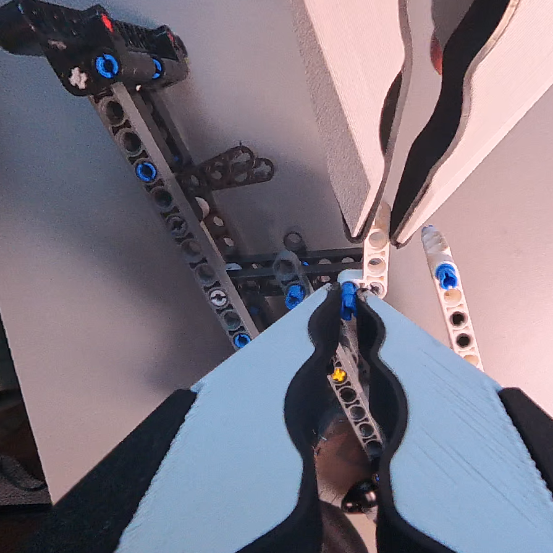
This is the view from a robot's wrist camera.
How far is it from the surface at (407, 522) over to the surface at (72, 185)? [m] Answer in JSON.
=> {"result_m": 0.192}
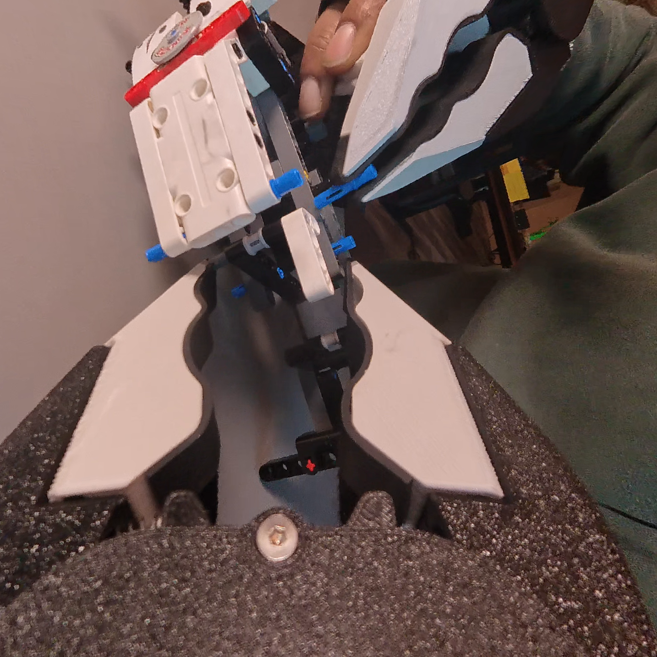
How far is it from the surface at (170, 308) over to the surface at (166, 8)? [m] Answer in JSON.
=> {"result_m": 0.185}
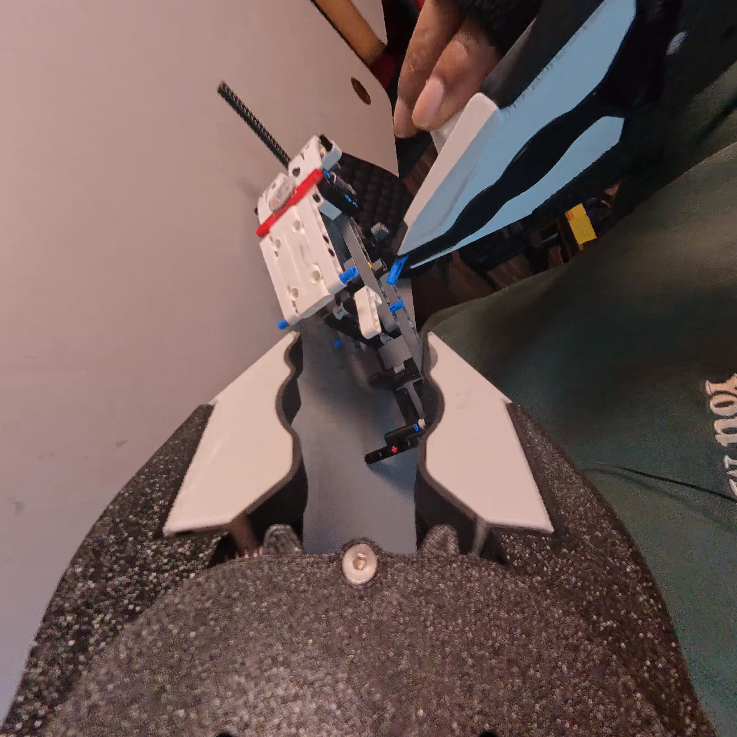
How far is it from the surface at (695, 661) over to the surface at (328, 298)? [m] Answer in JSON.
=> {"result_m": 0.261}
